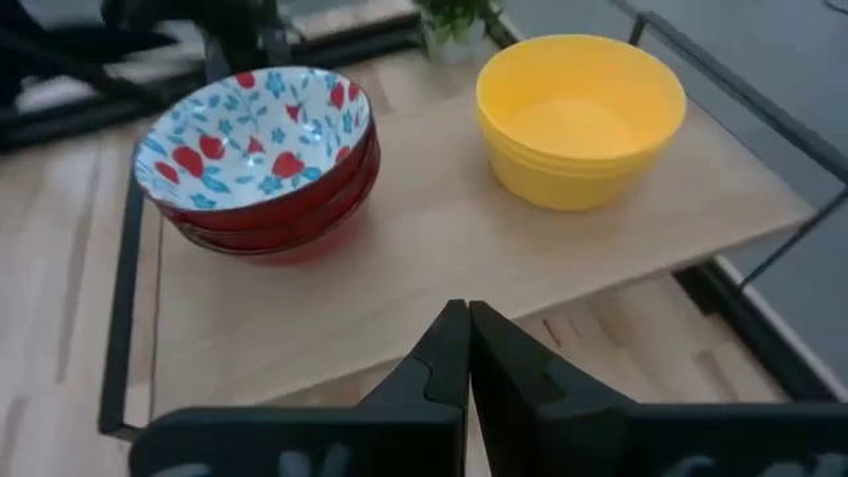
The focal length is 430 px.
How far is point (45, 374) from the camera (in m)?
0.388
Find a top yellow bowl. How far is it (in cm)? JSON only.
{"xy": [581, 100], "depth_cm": 30.5}
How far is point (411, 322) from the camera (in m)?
0.241
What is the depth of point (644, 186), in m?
0.286
